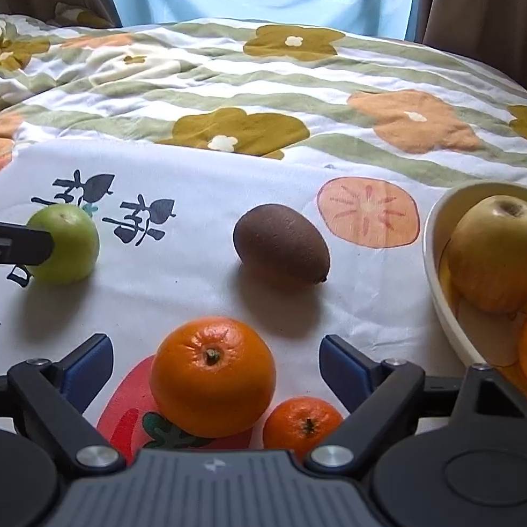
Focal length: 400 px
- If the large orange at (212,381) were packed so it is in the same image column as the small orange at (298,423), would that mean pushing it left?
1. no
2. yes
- 1. no
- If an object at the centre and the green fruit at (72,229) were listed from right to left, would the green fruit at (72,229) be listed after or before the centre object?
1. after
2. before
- 1. after
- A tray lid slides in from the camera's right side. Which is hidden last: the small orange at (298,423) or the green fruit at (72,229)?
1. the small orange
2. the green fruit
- 2. the green fruit
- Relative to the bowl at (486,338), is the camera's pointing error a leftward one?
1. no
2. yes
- 2. yes
